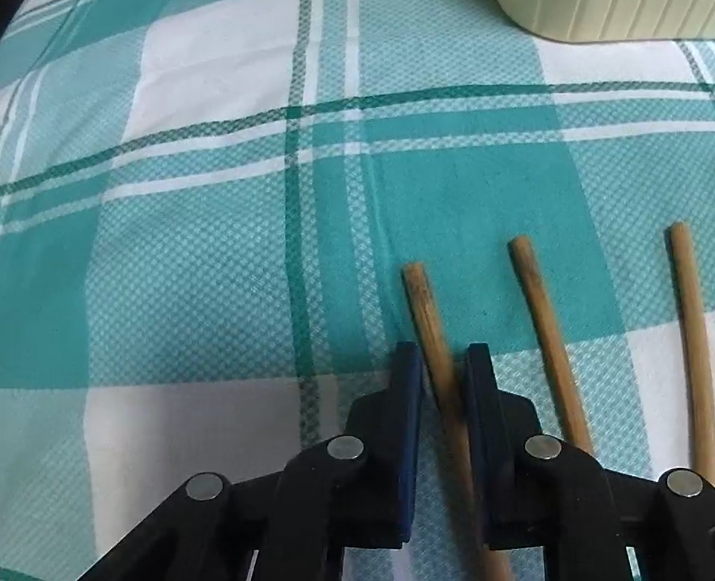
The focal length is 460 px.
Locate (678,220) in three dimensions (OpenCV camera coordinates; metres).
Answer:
(0.105, -0.021, 0.124)

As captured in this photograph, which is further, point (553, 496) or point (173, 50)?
point (173, 50)

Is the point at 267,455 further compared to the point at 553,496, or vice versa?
the point at 267,455

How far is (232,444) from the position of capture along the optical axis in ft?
0.404

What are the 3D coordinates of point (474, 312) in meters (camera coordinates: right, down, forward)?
(0.032, 0.006, 0.125)

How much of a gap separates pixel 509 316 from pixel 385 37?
0.120 meters

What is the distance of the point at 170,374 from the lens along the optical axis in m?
0.132

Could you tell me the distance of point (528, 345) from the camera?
120 millimetres

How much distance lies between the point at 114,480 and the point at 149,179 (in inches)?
4.14

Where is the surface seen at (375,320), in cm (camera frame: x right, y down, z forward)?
(0.5, 0.8, 12.9)

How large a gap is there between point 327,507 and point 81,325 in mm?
119

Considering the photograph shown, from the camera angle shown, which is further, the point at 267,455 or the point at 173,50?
the point at 173,50

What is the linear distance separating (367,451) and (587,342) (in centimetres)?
7.3

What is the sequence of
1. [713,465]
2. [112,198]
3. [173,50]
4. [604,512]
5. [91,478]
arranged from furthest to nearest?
[173,50], [112,198], [91,478], [713,465], [604,512]

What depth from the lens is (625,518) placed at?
0.063 meters

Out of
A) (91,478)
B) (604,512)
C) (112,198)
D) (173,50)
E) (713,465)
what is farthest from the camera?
(173,50)

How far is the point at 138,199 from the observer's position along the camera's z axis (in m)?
0.154

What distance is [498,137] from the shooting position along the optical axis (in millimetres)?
143

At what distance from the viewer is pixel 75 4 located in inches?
8.63

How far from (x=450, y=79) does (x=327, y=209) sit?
0.069 m

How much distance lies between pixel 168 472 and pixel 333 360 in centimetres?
6.2

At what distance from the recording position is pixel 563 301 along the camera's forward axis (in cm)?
12.3

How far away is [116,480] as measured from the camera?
12.3 centimetres
